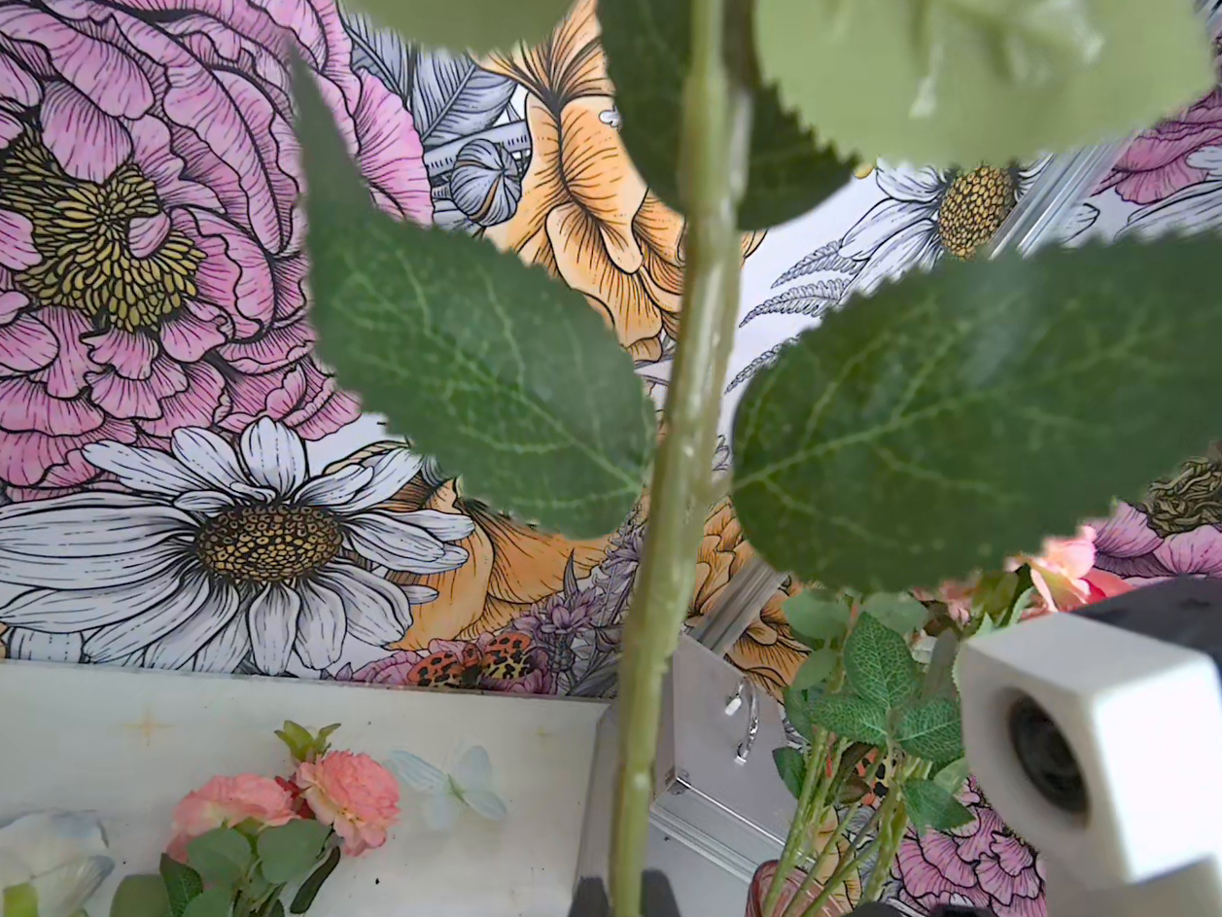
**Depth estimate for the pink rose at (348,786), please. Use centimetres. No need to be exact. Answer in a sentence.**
In camera coordinates, the pink rose at (348,786) has a depth of 46 centimetres.

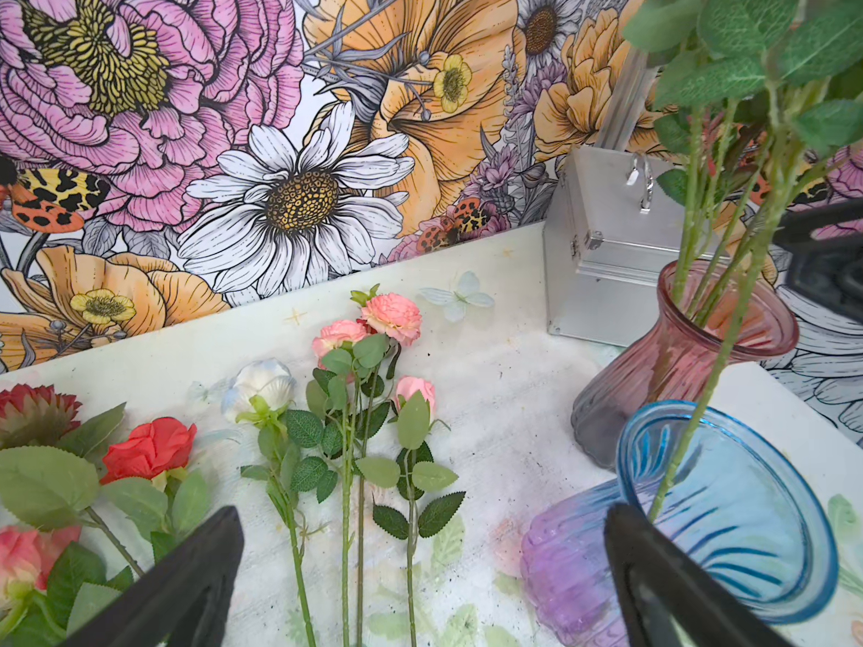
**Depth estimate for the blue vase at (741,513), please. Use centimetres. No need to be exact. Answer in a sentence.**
In camera coordinates, the blue vase at (741,513) has a depth of 21 centimetres.

